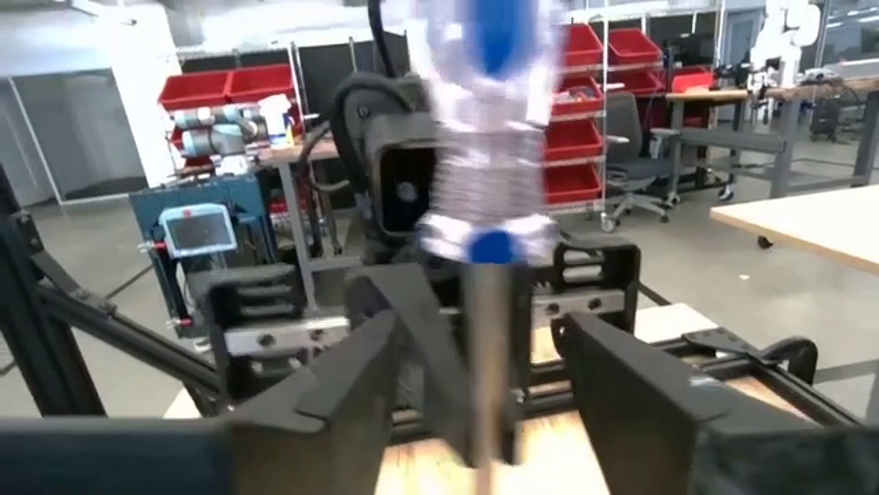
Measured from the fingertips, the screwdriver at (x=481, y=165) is 4.4 cm away.
